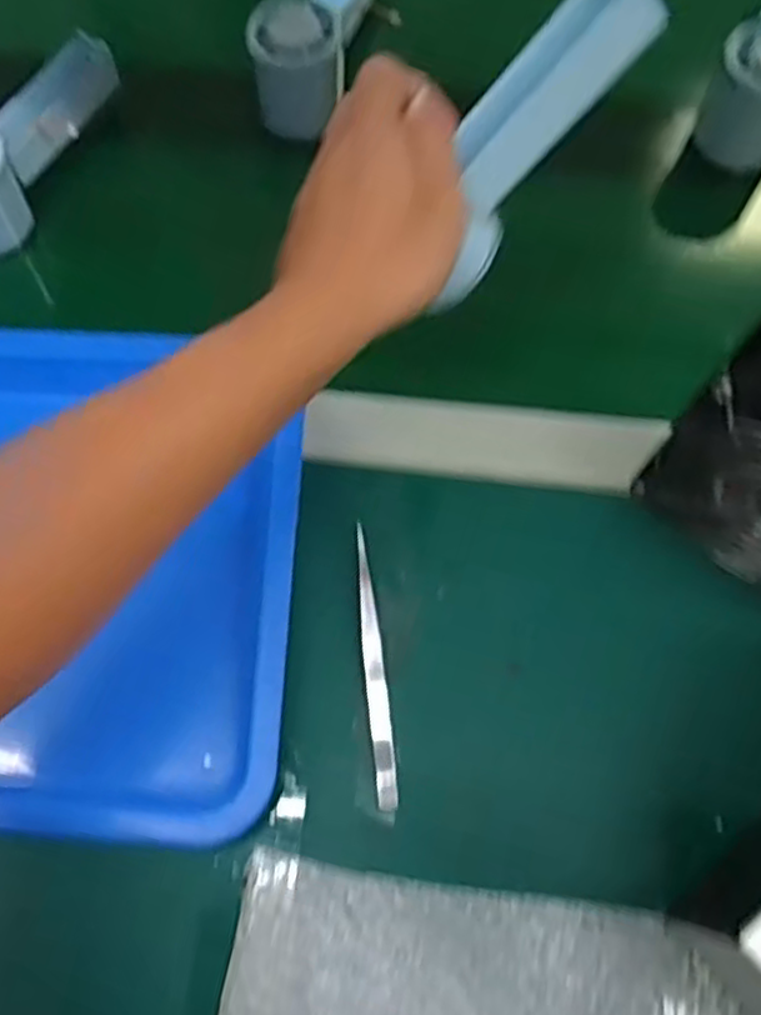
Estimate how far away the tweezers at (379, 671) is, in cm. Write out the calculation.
Opposite edges: (356, 524), (390, 818)
True size across the view ≈ 15.1 cm
Apparent size = √((390 − 356)² + (818 − 524)²) = 296 px
Focal length ≈ 820 px
Depth = focal length × true size ÷ apparent size = 820 × 15.1 ÷ 296 = 41.8 cm
